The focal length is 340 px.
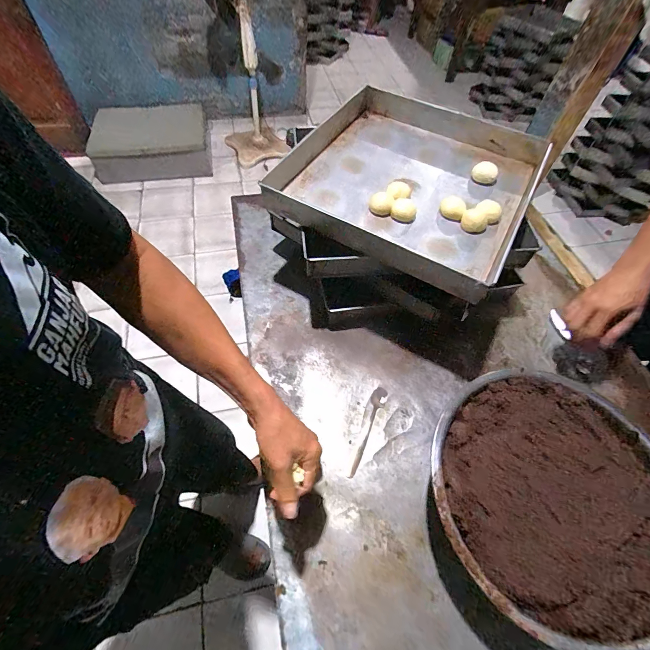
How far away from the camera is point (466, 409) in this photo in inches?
21.12

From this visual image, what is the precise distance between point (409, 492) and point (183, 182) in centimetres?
231.8

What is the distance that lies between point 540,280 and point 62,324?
93.6 centimetres

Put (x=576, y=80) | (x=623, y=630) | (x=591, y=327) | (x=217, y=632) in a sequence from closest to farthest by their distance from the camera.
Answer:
(x=623, y=630) → (x=591, y=327) → (x=217, y=632) → (x=576, y=80)

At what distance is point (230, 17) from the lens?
1.93 metres

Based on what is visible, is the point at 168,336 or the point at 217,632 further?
the point at 217,632

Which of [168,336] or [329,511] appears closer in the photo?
[168,336]

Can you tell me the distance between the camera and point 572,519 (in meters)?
0.45

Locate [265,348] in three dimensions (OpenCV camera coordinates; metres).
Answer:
(-0.125, 0.048, 0.709)

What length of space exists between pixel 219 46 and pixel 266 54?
0.979 ft

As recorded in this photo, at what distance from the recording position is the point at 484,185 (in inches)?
29.55

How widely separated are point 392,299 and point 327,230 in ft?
0.62

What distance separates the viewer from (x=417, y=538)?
536mm

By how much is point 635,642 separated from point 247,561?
98.0cm

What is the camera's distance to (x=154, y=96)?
2.26 metres

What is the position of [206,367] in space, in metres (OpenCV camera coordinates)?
(-0.142, 0.050, 0.406)

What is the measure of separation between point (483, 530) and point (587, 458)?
18.8 centimetres

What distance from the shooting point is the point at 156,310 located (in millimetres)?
385

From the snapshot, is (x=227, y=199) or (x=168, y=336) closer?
(x=168, y=336)

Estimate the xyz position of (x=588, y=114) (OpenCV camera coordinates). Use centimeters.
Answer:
(146.0, -116.9, 189.1)

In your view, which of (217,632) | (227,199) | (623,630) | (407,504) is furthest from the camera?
(227,199)

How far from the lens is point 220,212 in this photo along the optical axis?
2135mm

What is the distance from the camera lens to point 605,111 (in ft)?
6.08
